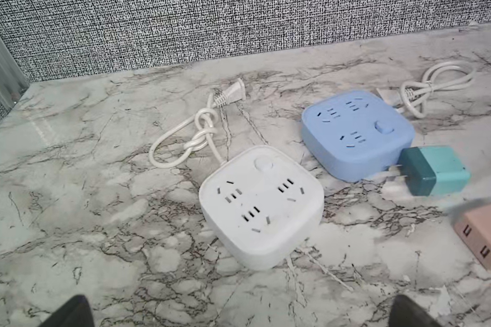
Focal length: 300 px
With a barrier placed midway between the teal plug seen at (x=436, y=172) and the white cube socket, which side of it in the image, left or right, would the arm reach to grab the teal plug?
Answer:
Right.
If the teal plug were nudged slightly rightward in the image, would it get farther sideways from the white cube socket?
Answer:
Yes.
